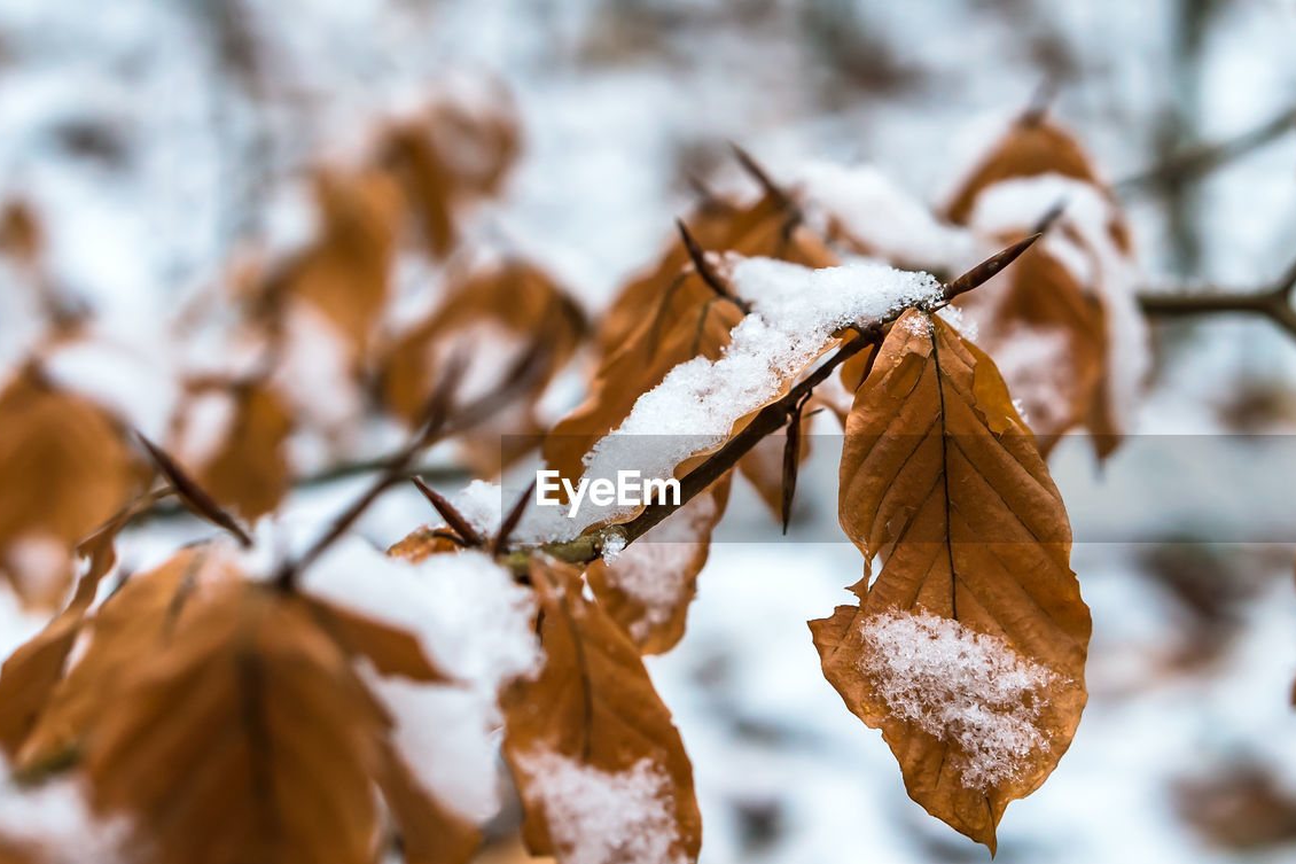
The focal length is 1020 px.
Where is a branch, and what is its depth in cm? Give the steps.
Location: (764, 421)
Edges: (517, 576), (1037, 232)
Size in the image = sqrt((1037 - 517)^2 + (576 - 232)^2) = 623 px
Real size ≈ 8.0 cm
Distance = focal length * real size / size in the image = 1020 * 8.0 / 623 = 13.1 cm
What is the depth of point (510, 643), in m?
0.126
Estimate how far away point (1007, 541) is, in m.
0.125
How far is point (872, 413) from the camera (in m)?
0.126
